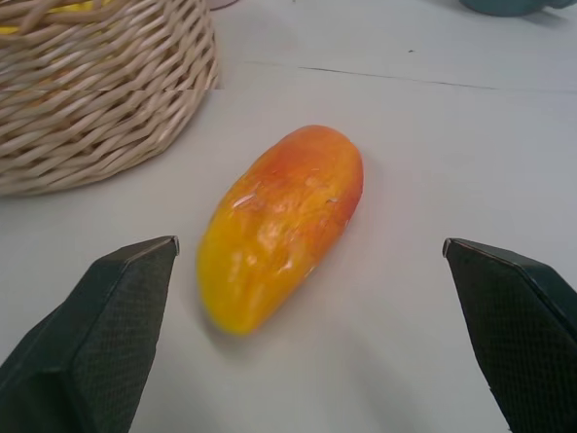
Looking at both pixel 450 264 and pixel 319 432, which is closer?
pixel 450 264

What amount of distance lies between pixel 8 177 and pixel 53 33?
91 millimetres

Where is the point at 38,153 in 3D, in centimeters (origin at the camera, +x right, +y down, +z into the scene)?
(-13.4, -3.4, 20.2)

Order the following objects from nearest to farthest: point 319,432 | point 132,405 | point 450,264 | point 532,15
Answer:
point 132,405 < point 450,264 < point 319,432 < point 532,15

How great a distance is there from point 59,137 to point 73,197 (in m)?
0.050

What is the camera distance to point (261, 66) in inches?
12.49

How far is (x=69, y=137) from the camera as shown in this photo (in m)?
0.202

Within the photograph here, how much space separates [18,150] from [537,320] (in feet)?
0.777

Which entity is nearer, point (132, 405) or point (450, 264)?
point (132, 405)

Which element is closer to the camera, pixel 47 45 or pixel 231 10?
pixel 47 45

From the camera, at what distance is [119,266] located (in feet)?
0.235

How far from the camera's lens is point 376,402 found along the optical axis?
152mm

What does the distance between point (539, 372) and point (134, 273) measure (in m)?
0.075

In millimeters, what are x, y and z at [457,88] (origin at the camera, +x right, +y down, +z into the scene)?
(124, -94, 283)

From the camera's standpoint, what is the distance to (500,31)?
13.00 inches

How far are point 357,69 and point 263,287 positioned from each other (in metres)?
0.224

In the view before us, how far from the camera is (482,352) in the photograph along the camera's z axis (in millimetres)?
84

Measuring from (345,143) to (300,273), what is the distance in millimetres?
76

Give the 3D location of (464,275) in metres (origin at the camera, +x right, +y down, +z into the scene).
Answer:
(0.043, 0.014, 0.093)

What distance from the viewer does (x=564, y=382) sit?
0.061 meters

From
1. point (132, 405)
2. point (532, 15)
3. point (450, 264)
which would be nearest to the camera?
point (132, 405)

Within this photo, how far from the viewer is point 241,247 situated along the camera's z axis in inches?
6.20

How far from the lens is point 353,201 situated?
0.184m
